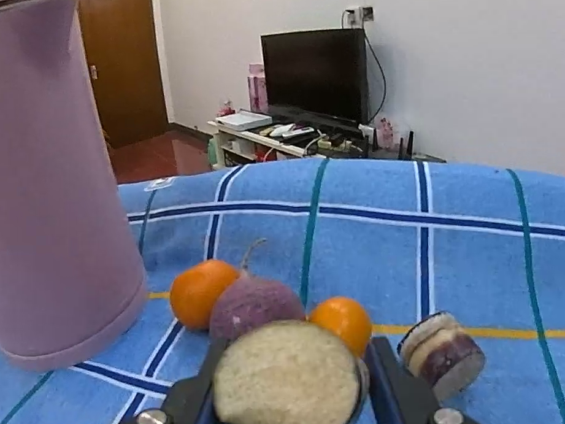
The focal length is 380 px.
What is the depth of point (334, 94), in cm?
166.5
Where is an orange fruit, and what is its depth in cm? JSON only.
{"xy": [196, 288], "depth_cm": 21.1}
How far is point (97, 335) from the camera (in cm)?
21.5
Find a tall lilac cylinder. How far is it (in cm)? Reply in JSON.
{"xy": [19, 175], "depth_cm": 15.5}
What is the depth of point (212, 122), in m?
2.253
